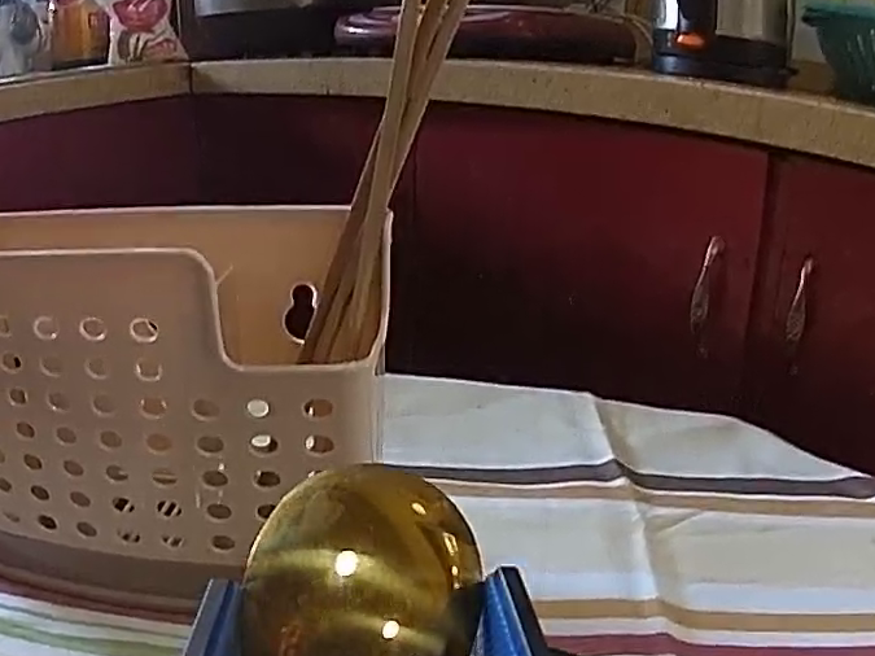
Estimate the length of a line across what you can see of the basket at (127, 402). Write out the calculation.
Real size ~ 15.5 cm
Opposite edges: (140, 209), (152, 601)
Size in the image = sqrt((152 - 140)**2 + (601 - 209)**2) = 392 px
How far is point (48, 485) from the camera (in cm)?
28.8
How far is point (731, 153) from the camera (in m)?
0.540
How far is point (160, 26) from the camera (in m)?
1.114
